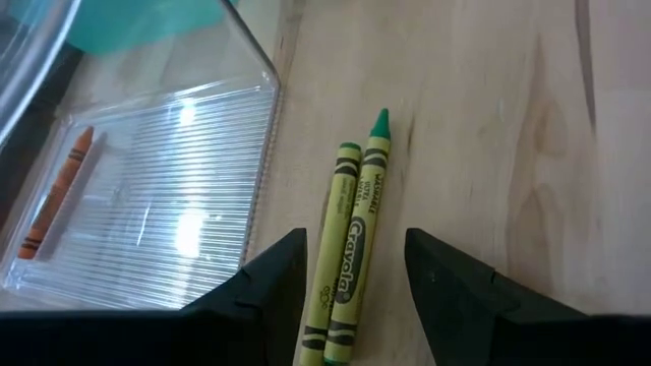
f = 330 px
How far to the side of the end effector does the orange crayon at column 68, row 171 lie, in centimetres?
Estimate: 18.5 centimetres left.
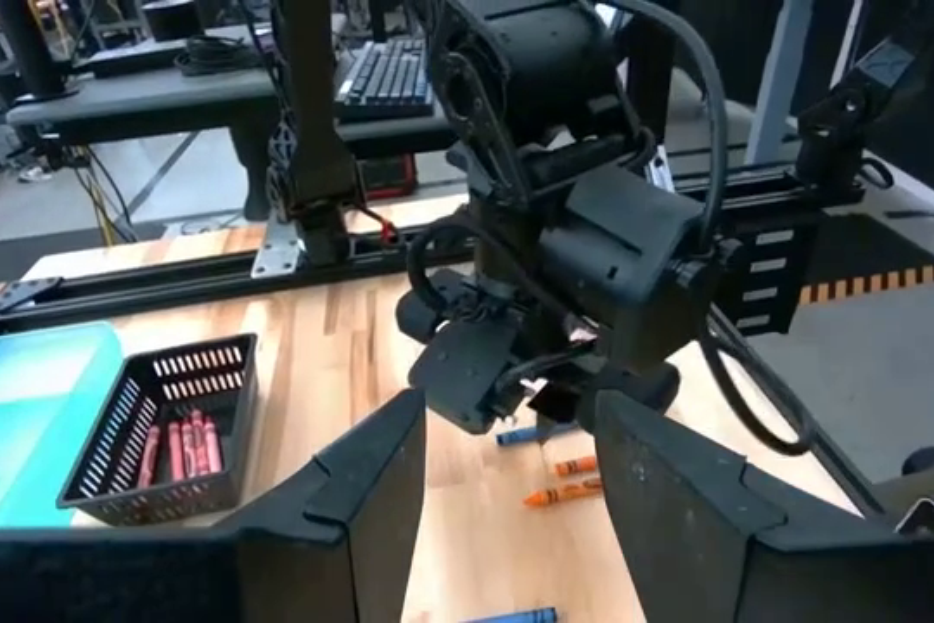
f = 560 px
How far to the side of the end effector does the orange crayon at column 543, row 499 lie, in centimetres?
Estimate: 4.5 centimetres right.
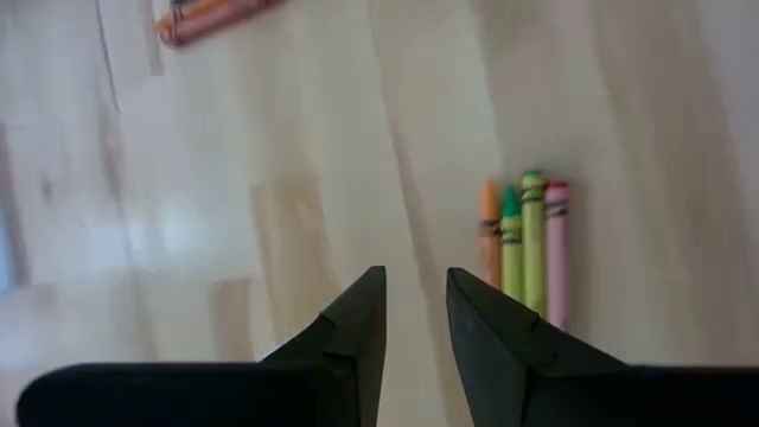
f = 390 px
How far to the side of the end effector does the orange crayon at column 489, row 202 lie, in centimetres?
Estimate: 3.5 centimetres right.
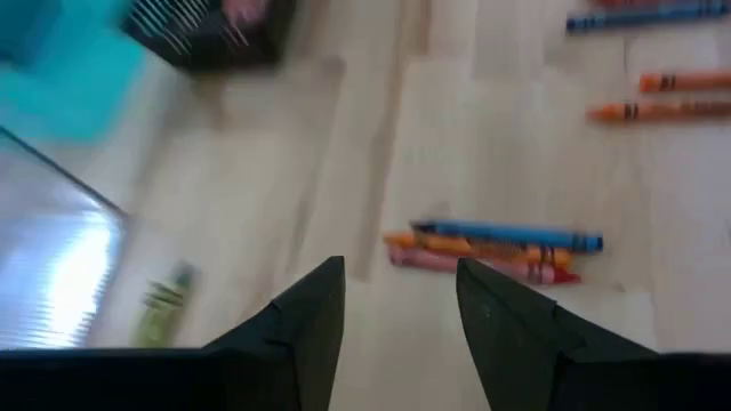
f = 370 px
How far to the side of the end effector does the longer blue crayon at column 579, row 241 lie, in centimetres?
Estimate: 9.1 centimetres right.
